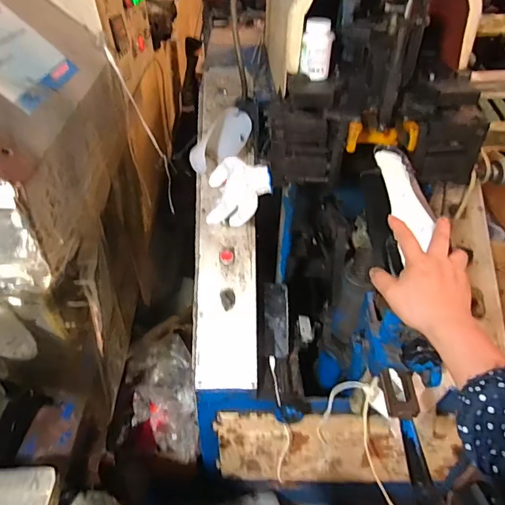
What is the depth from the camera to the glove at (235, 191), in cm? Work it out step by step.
Edges: (237, 157), (237, 227)
Physical span parallel to the image plane ≈ 13.3 cm
Span in the image = 227 - 157 = 70 px
Focal length ≈ 420 px
Depth = focal length · physical span / span in the image = 420 · 13.3 / 70 = 79.8 cm
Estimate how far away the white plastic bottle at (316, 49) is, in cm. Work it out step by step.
Edges: (321, 17), (311, 81)
Physical span parallel to the image plane ≈ 10.8 cm
Span in the image = √((321 - 311)² + (81 - 17)²) = 65 px
Depth = focal length · physical span / span in the image = 420 · 10.8 / 65 = 69.8 cm
